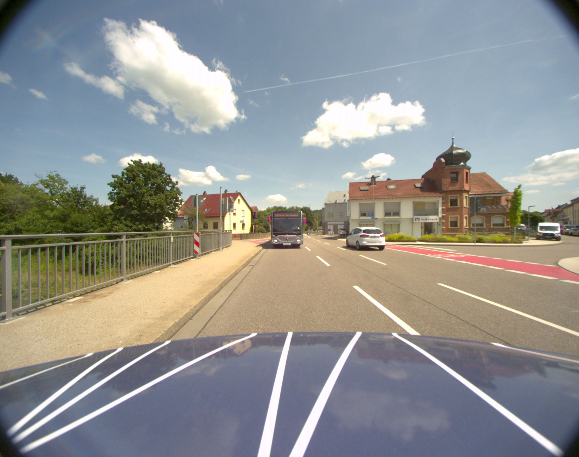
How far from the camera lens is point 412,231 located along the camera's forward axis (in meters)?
29.2

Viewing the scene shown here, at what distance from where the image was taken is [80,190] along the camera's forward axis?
1303 inches

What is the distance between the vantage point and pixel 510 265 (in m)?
8.21

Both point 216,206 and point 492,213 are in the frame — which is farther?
point 216,206

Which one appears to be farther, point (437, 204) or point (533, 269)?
point (437, 204)

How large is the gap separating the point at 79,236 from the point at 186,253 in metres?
29.2

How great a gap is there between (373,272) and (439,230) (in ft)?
90.1

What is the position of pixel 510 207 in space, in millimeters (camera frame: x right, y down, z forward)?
(26099, -2744, 24090)

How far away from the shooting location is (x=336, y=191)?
2292 inches

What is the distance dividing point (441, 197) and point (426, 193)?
1.94 metres

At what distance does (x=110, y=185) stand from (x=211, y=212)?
15.5 m

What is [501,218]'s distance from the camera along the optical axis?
27.5m

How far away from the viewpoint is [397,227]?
99.0ft

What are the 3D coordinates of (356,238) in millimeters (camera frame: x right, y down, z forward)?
(4639, 519, 14335)

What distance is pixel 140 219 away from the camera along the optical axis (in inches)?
1039

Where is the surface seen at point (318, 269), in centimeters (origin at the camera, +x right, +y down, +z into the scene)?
(115, 156, 829)

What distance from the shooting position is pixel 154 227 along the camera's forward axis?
1131 inches

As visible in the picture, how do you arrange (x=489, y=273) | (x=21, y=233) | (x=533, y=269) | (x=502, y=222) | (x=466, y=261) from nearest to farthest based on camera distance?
(x=489, y=273)
(x=533, y=269)
(x=466, y=261)
(x=502, y=222)
(x=21, y=233)

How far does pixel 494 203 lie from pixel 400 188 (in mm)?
12790

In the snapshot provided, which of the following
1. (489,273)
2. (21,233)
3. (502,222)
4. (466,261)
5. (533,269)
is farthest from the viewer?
(21,233)

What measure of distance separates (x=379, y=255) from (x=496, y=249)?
34.0 feet

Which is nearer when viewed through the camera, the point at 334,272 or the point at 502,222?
the point at 334,272

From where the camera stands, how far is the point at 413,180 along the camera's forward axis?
3255 cm
